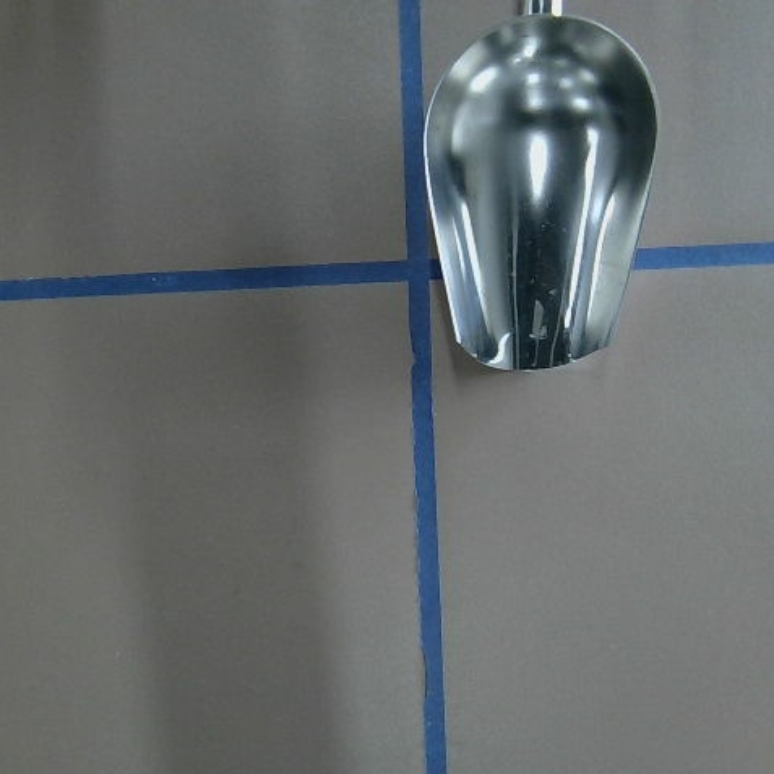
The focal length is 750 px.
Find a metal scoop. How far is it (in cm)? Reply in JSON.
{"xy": [541, 189], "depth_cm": 32.2}
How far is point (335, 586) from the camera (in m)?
0.36
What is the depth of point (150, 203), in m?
0.36
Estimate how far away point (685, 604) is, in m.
0.35
